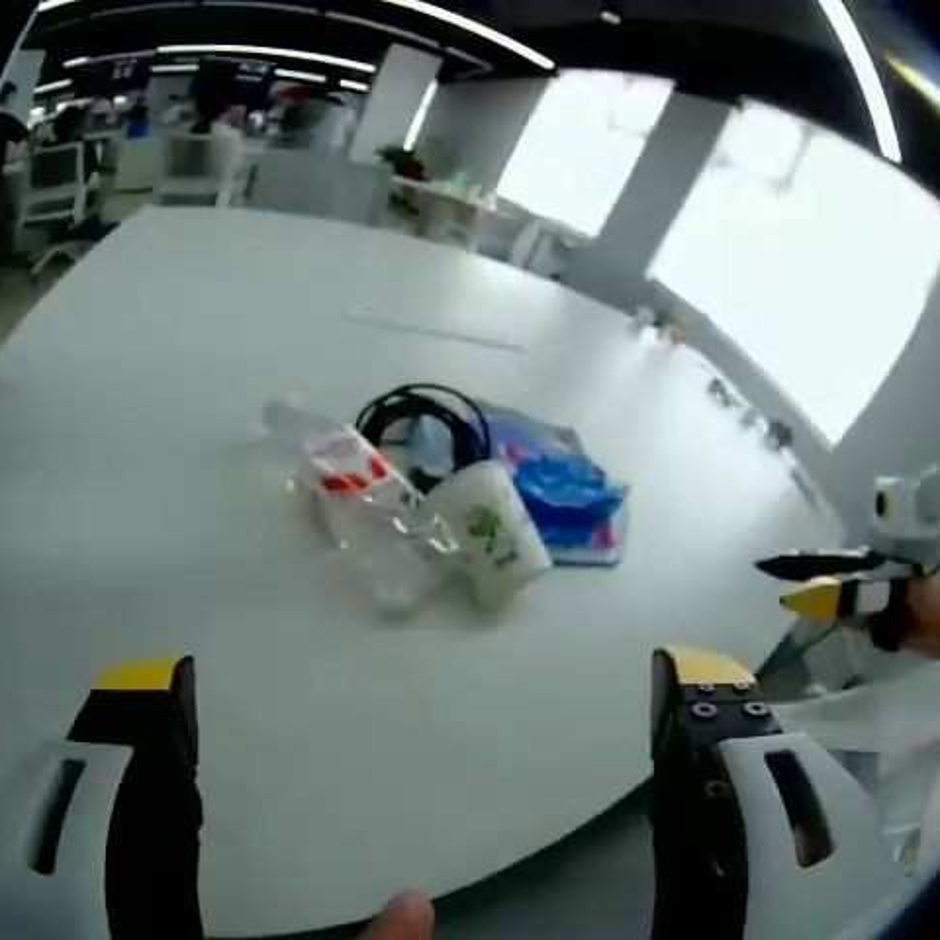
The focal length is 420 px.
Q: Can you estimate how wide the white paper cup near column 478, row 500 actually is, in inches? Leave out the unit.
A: 2.0
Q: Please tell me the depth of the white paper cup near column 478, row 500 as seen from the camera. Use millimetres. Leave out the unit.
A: 265
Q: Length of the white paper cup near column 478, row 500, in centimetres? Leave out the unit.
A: 8.5
